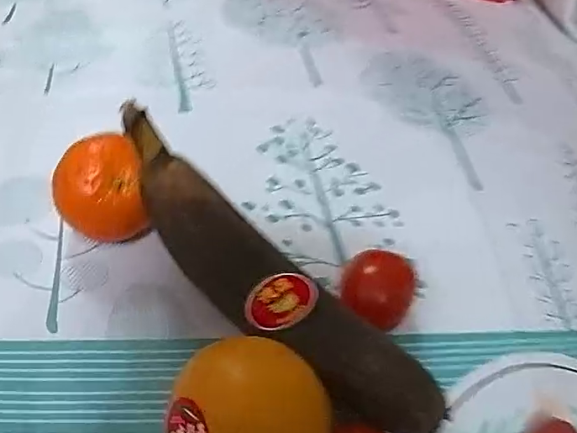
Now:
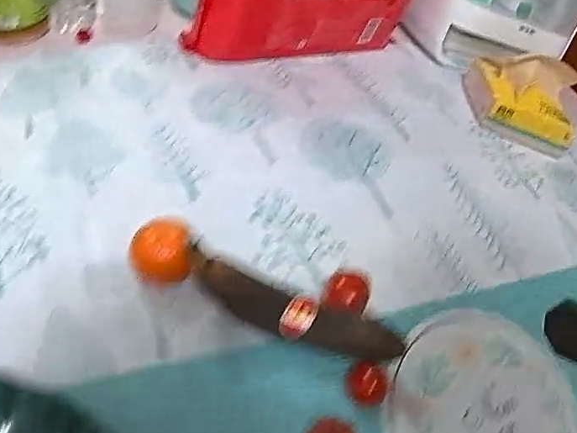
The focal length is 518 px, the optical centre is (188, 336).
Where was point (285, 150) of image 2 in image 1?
[339, 74]
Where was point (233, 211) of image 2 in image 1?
[238, 134]
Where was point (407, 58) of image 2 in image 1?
[530, 19]
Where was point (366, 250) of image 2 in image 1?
[428, 231]
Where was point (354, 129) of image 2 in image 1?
[446, 73]
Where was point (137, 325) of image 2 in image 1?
[31, 273]
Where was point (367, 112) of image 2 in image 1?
[468, 58]
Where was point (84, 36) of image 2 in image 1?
out of view
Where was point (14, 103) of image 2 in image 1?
out of view
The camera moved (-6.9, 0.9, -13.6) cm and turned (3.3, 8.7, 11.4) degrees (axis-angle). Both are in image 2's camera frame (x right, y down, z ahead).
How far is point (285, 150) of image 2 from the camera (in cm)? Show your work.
Match in image 1: (339, 74)
Lens distortion: too large to triangulate
Estimated depth ≈ 43.7 cm
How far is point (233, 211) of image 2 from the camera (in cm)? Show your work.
Match in image 1: (238, 134)
Lens distortion: too large to triangulate
Estimated depth ≈ 39.5 cm
